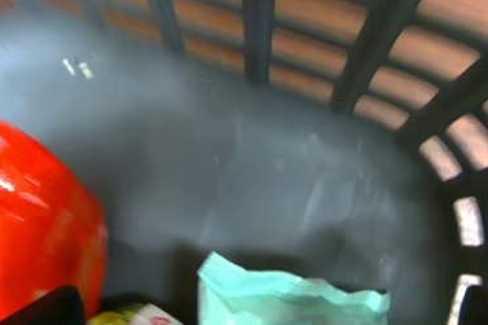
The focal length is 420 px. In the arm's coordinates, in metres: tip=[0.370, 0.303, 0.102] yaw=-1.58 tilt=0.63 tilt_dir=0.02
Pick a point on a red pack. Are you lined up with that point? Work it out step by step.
Red pack: at (22, 232)
Spot straight below the gripper: (265, 273)
Gap right in the picture: about -0.071 m
Gap up in the picture: about 0.017 m
Picture right, in the arm's axes = (cos(yaw), sin(yaw)) = (cos(-1.58), sin(-1.58)) = (-0.009, -1.000)
Picture up, in the arm's axes = (-sin(yaw), cos(yaw)) = (1.000, -0.009)
Move = gap right * picture right + gap up * picture up = -0.071 * (-0.009, -1.000) + 0.017 * (1.000, -0.009) = (0.018, 0.071) m
Target = tip + move = (0.370, 0.303) + (0.018, 0.071) = (0.388, 0.374) m
Length of the move = sqrt(0.018^2 + 0.071^2) = 0.073 m
Lined up (within 0.02 m)? 0.073 >= 0.02, so no
